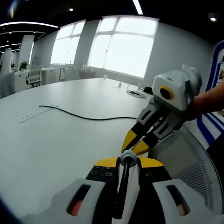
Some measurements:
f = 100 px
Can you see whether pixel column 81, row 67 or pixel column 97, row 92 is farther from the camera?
Pixel column 81, row 67.

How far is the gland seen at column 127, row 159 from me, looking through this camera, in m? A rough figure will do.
0.11 m.

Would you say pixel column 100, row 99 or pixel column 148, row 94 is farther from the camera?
Pixel column 148, row 94.

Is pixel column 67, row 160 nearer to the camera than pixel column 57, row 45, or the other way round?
Pixel column 67, row 160.

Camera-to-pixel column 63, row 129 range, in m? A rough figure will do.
0.40 m.

